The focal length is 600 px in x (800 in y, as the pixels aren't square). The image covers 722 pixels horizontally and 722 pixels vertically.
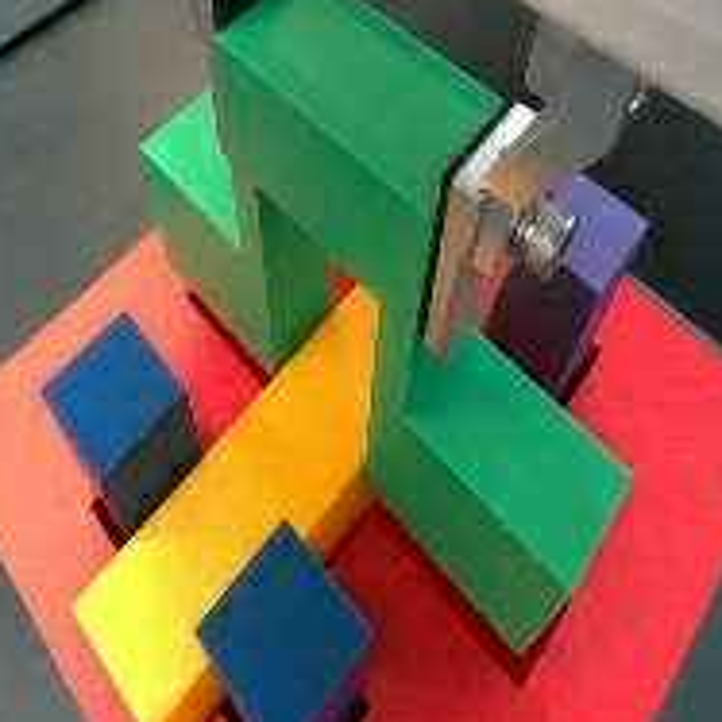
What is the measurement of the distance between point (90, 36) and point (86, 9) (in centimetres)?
2.6

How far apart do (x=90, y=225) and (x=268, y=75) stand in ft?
0.773

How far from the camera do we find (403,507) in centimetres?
18.7

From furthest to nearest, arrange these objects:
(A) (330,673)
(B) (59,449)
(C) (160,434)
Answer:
(B) (59,449) → (C) (160,434) → (A) (330,673)

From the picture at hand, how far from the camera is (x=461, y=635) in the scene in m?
0.196

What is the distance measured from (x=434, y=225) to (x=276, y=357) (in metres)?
0.100

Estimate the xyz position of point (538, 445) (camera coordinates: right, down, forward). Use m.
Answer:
(0.045, 0.016, 0.158)

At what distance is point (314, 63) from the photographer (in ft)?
0.439

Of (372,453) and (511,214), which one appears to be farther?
(372,453)

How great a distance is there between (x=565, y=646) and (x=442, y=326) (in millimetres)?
109

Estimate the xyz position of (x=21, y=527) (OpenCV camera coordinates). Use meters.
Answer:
(-0.118, 0.043, 0.201)

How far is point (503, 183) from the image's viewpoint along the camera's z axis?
0.348ft

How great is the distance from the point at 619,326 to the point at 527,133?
162mm

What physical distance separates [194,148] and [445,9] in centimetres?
24.3

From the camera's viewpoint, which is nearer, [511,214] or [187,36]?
[511,214]

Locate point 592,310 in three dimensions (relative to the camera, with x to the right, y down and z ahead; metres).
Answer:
(0.071, -0.012, 0.192)

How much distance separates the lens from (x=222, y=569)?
0.564 feet

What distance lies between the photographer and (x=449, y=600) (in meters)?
0.234

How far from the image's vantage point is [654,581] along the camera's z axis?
0.678 feet

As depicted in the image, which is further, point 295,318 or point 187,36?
point 187,36

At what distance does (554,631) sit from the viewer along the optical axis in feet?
0.655

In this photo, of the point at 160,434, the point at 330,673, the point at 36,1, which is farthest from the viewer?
the point at 36,1

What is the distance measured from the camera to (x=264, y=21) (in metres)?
0.140
